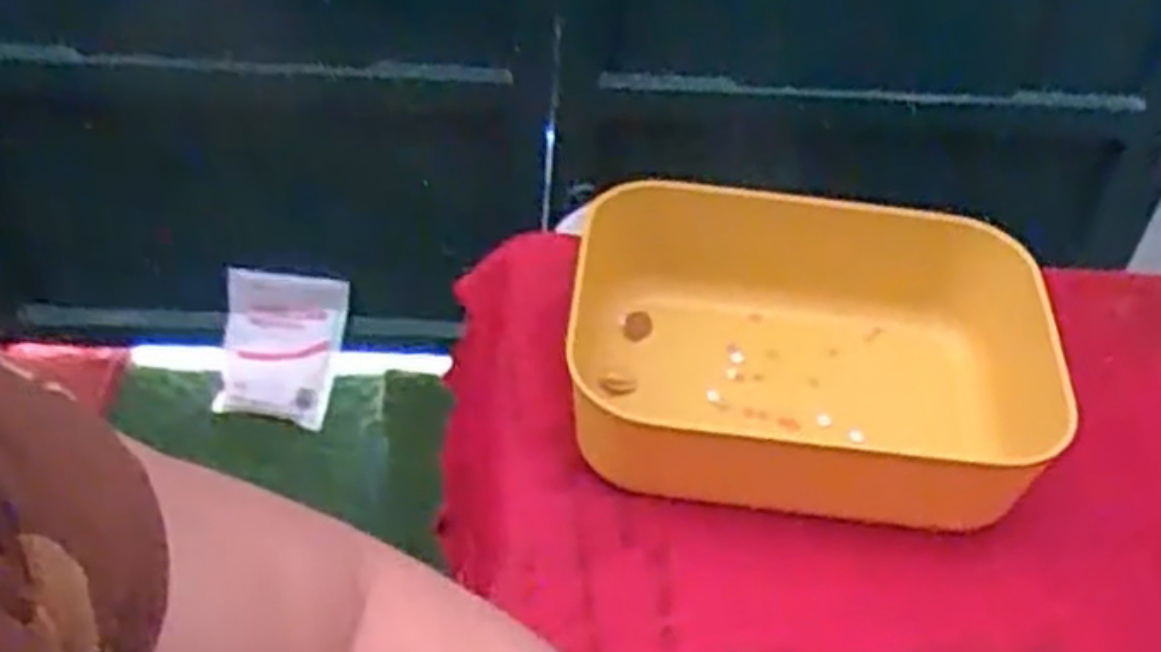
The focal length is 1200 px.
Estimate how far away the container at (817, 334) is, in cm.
49.8
